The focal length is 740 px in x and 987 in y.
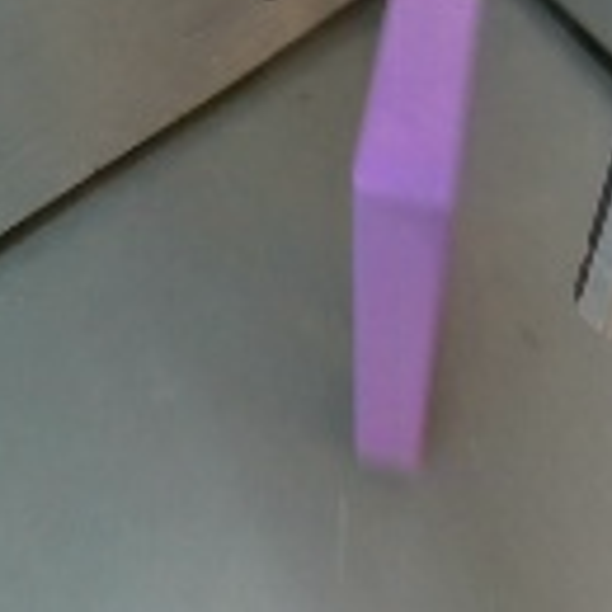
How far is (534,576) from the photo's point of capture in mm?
214

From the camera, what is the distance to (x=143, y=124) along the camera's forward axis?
0.930 ft

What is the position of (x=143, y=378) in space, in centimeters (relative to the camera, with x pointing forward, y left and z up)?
(25.0, 5.3, -1.8)

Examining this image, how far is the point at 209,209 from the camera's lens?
27.8 centimetres

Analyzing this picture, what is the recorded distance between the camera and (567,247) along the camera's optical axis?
261mm

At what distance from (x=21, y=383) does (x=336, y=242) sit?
111mm

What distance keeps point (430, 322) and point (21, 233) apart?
17.0cm

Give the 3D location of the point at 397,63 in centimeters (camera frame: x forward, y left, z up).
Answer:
(16.3, -2.1, 4.1)

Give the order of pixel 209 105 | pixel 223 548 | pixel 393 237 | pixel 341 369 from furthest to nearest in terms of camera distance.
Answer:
pixel 209 105
pixel 341 369
pixel 223 548
pixel 393 237

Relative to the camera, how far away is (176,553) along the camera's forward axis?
225 mm

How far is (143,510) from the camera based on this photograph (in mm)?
231

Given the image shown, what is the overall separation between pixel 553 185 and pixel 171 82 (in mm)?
149

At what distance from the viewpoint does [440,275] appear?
0.16m

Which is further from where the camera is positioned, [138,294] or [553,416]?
[138,294]

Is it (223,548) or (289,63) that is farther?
(289,63)

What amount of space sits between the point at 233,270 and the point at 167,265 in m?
0.02

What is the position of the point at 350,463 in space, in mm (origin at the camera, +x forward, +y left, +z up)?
(233, -14, -37)

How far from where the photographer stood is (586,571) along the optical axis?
0.21 meters

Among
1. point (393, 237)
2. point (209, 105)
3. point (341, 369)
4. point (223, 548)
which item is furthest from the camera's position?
point (209, 105)

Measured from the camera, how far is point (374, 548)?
0.22 metres

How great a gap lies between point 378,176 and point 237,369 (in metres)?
0.11

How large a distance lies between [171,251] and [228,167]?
1.37 inches

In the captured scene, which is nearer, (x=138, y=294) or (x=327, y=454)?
(x=327, y=454)
